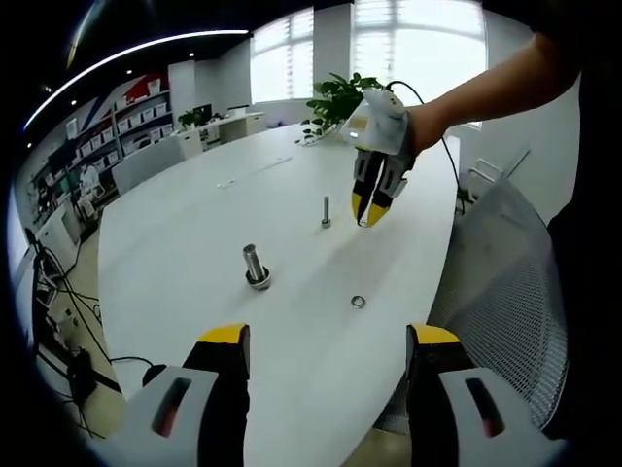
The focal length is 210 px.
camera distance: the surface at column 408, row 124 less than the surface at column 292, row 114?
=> yes
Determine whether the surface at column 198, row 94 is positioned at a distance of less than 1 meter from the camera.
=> no
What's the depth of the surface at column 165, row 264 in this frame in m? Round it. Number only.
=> 0.3
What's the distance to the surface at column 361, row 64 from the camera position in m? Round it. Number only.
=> 2.1
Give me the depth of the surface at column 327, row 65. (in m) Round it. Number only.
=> 2.4
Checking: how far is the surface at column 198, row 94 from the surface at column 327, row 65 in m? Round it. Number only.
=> 2.9
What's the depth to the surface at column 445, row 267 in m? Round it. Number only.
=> 0.3
